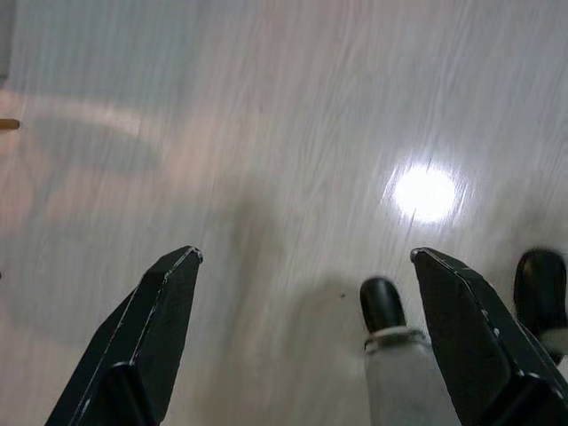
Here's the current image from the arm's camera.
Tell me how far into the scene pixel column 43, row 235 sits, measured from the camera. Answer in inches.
Depth: 29.6 in.
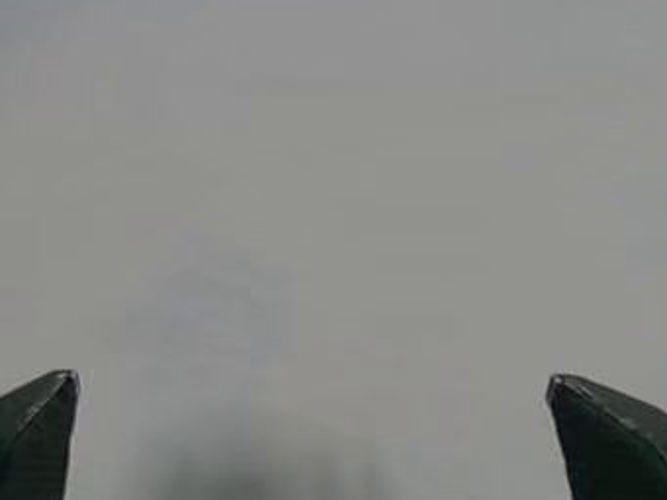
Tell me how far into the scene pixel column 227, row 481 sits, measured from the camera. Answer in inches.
Depth: 13.9 in.
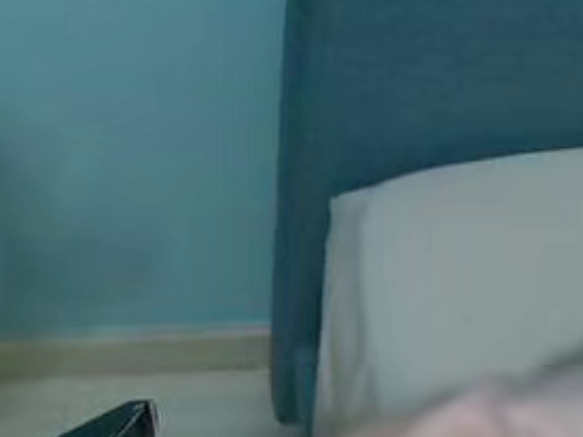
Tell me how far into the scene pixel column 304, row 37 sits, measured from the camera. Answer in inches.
Depth: 22.0 in.
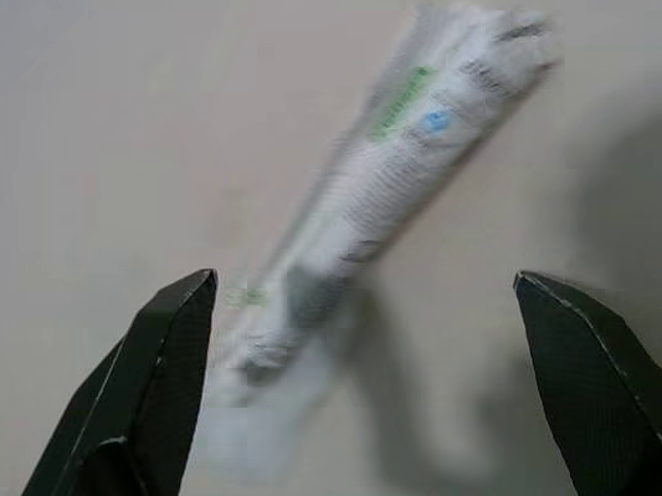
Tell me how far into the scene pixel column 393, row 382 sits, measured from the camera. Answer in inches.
Depth: 5.4 in.
